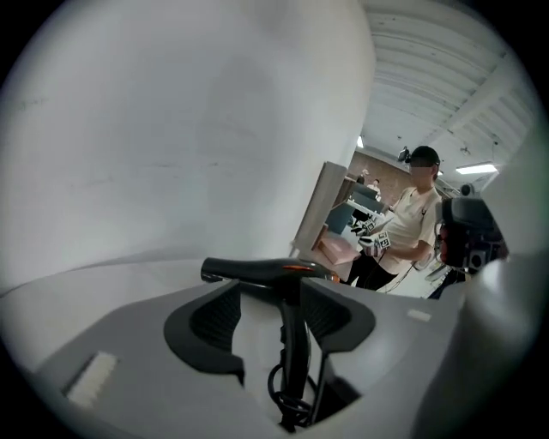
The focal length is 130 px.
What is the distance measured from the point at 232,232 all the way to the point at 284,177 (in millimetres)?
292

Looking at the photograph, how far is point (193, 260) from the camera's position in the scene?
0.333 meters

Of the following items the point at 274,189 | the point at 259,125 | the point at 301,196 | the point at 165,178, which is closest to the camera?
the point at 165,178

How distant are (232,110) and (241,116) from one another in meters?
0.027

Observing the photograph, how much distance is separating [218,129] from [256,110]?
0.377ft

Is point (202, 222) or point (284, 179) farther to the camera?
point (284, 179)

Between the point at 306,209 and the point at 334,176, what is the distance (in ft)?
0.923

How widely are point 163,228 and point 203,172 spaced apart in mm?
153

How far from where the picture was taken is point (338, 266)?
873 millimetres

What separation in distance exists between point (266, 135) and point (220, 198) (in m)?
0.221

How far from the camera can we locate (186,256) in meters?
0.312

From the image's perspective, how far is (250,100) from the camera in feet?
0.786

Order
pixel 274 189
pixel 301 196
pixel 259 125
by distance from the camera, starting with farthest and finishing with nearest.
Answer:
1. pixel 301 196
2. pixel 274 189
3. pixel 259 125

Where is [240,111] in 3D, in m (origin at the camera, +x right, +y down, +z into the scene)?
(-0.076, -0.246, 0.240)

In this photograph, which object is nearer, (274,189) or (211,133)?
(211,133)

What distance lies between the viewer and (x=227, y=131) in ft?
0.816

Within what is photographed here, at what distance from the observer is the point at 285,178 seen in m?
0.510

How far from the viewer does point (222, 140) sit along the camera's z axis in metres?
0.251

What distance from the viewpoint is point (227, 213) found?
0.368 metres

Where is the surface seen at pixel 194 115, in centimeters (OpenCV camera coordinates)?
(-14.8, -19.2, 17.9)

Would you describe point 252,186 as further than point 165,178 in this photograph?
Yes

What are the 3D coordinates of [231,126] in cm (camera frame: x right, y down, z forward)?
(-9.6, -20.7, 24.7)

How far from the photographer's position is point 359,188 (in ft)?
8.155
